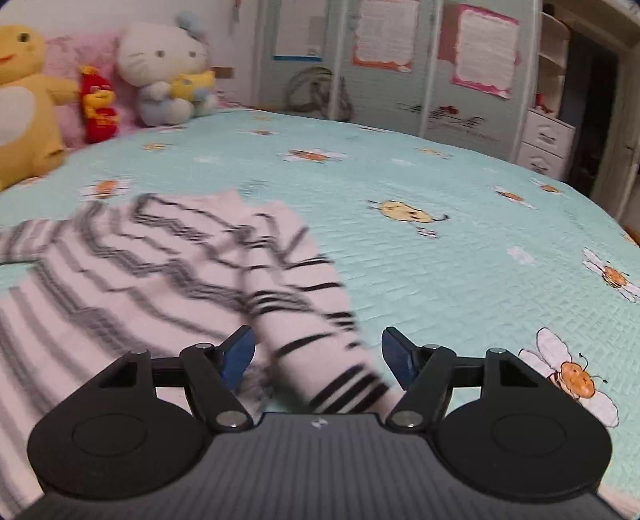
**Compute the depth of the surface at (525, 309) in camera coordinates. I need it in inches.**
Approximately 11.8 inches.

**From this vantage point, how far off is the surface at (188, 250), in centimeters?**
Approximately 31.5 centimeters.

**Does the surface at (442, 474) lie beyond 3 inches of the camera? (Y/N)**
N.

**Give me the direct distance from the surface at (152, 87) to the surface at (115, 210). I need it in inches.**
Approximately 38.5 inches.

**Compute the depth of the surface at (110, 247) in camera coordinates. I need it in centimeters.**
Approximately 30.6 centimeters.

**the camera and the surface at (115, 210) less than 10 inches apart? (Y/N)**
N.

